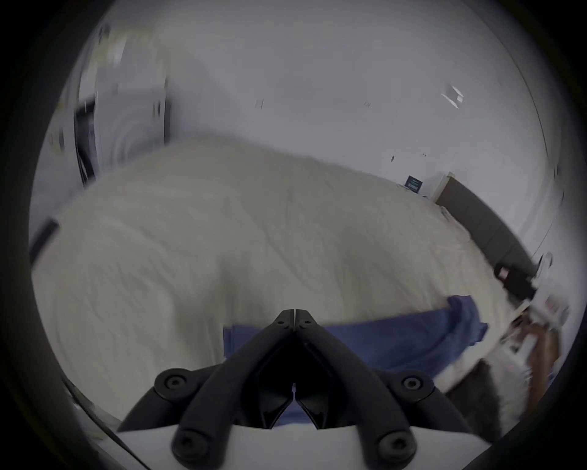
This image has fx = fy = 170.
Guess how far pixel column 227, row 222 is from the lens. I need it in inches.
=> 12.7 inches
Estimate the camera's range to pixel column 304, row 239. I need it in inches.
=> 13.9 inches
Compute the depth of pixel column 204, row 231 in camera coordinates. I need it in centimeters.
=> 28.8 centimeters
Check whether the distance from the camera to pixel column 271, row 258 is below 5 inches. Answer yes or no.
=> No
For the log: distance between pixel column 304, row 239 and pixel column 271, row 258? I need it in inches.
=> 3.5 inches
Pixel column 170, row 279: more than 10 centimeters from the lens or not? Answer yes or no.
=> Yes
